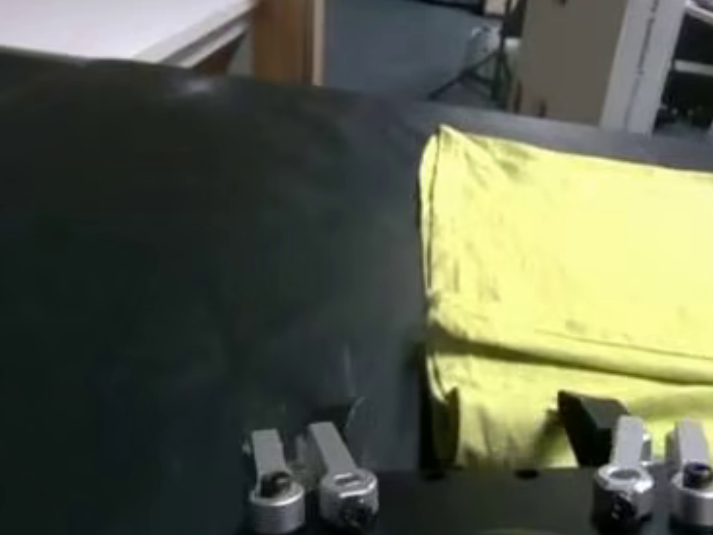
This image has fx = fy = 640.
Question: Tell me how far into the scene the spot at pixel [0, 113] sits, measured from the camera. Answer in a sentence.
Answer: The range from the camera to the spot at pixel [0, 113] is 483 millimeters.

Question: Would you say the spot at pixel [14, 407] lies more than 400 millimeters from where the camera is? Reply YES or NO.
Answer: NO.

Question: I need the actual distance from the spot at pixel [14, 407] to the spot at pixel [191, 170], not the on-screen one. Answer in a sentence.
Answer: The direct distance between the spot at pixel [14, 407] and the spot at pixel [191, 170] works out to 215 millimeters.

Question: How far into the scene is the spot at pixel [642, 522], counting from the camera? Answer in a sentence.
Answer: From where the picture was taken, the spot at pixel [642, 522] is about 148 millimeters away.

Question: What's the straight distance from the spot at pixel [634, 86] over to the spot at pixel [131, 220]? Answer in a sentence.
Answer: The actual distance between the spot at pixel [634, 86] and the spot at pixel [131, 220] is close to 1058 millimeters.

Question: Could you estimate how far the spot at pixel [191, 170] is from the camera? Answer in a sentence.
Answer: The z-distance from the camera to the spot at pixel [191, 170] is 427 millimeters.

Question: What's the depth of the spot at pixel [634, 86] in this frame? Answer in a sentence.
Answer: The spot at pixel [634, 86] is at a depth of 1142 millimeters.

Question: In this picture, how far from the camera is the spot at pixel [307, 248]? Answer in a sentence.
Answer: Relative to the camera, the spot at pixel [307, 248] sits at a depth of 353 millimeters.

